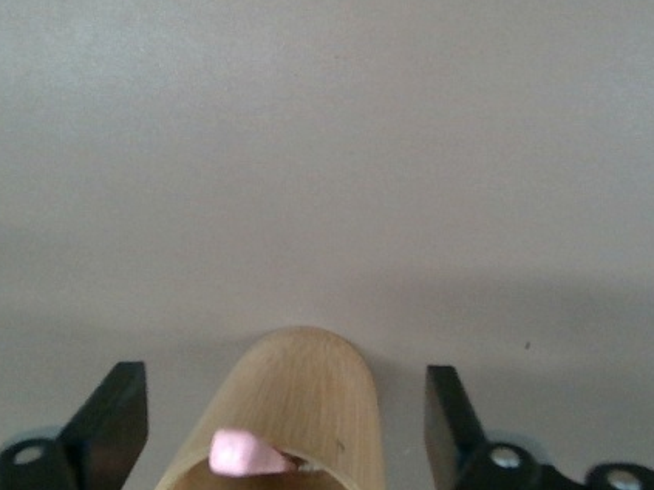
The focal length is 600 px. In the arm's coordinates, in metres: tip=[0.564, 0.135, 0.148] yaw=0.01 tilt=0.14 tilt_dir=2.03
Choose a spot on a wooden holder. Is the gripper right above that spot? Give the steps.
Wooden holder: pixel (300, 391)
Spot straight below the gripper: (290, 388)
Gap right in the image ~ -0.005 m
Gap up in the image ~ -0.027 m
Image right, in the arm's axes = (cos(yaw), sin(yaw)) = (cos(0.01), sin(0.01)) = (1.000, 0.010)
Image up, in the arm's axes = (-sin(yaw), cos(yaw)) = (-0.010, 1.000)
Move = gap right * image right + gap up * image up = -0.005 * (1.000, 0.010) + (-0.027) * (-0.010, 1.000) = (-0.005, -0.027) m
New position = tip + move = (0.564, 0.135) + (-0.005, -0.027) = (0.559, 0.108) m
Distance to move = sqrt((-0.005)**2 + (-0.027)**2) = 0.027 m
Lined up (within 0.02 m)? 0.027 >= 0.02, so no
